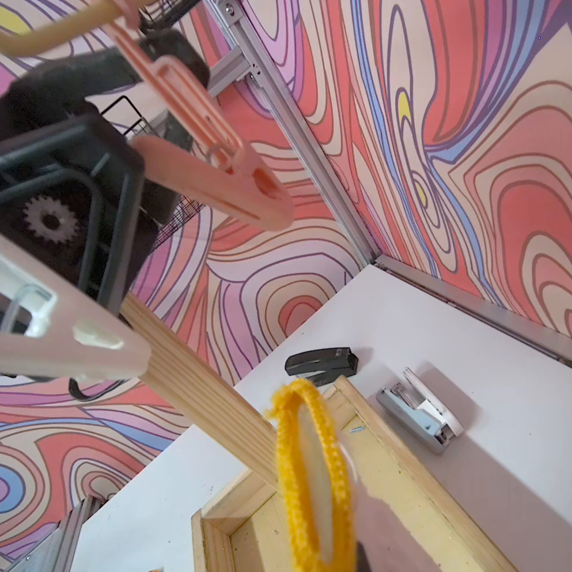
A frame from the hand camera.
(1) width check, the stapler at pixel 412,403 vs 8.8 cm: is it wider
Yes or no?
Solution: no
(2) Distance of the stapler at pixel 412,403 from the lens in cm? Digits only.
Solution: 42.0
